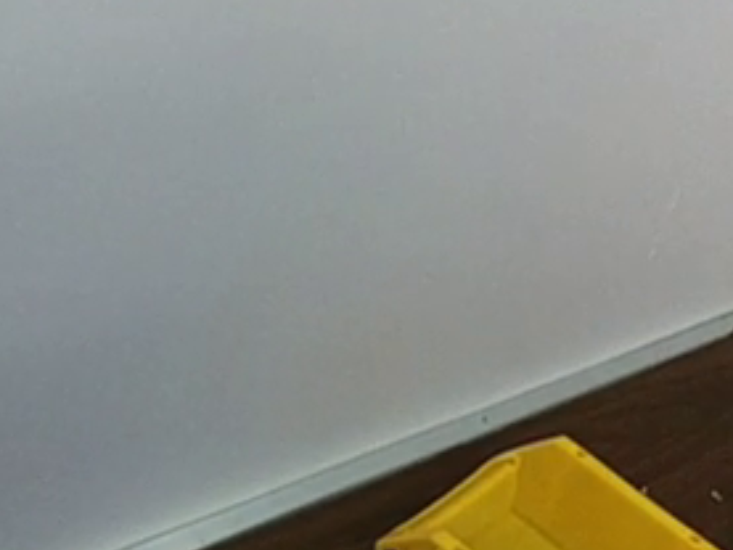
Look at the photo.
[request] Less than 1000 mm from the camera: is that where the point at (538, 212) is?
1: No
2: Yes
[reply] 2: Yes
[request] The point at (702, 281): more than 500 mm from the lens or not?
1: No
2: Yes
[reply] 2: Yes
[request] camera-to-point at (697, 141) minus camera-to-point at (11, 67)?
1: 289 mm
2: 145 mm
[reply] 1: 289 mm
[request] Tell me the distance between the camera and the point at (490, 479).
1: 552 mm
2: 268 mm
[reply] 1: 552 mm
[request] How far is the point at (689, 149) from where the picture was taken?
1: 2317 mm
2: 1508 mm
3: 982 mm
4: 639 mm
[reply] 4: 639 mm
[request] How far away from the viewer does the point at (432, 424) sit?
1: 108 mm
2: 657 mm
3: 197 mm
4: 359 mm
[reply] 2: 657 mm
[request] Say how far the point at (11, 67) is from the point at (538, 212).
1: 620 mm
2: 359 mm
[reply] 2: 359 mm
